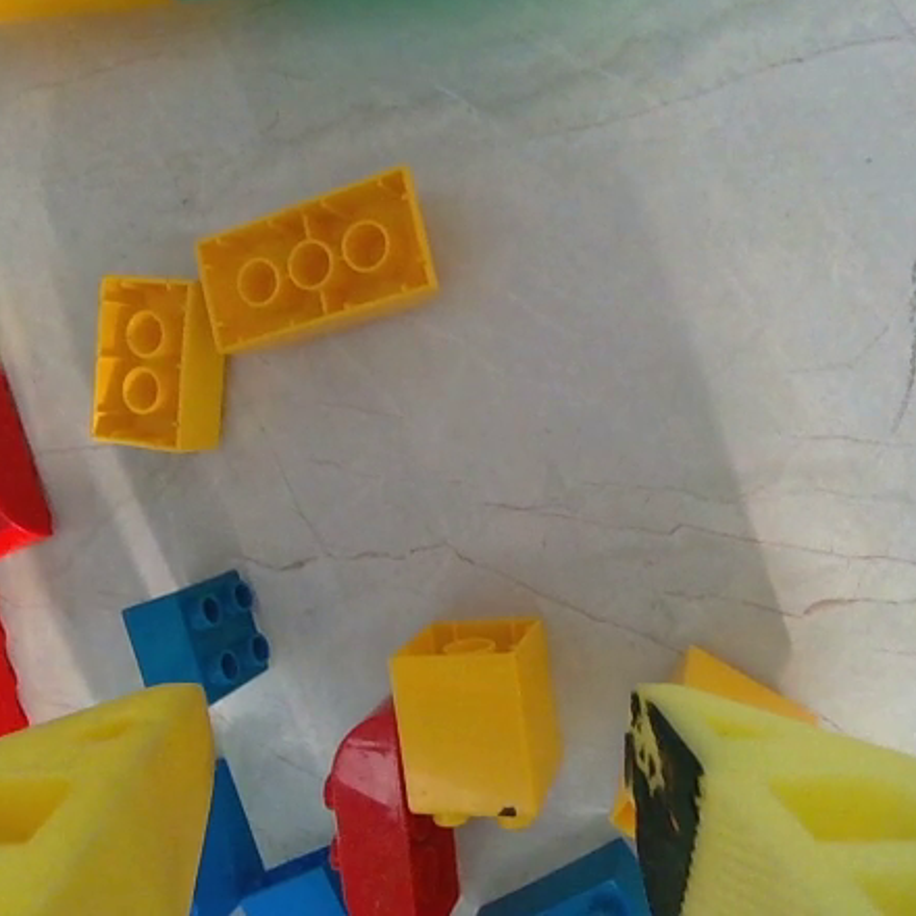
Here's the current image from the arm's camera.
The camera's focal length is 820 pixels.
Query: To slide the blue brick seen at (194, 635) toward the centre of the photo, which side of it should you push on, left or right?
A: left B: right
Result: A
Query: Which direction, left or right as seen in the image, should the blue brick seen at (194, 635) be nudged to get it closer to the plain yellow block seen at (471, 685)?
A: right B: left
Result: A
